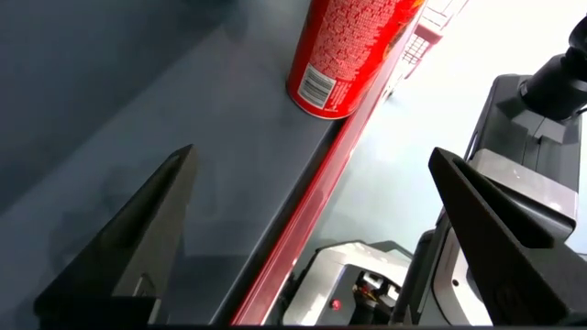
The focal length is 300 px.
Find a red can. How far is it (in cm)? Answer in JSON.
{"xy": [353, 27], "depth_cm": 18.3}
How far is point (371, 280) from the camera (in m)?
0.95
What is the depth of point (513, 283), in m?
0.08
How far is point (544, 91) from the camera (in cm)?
44.3
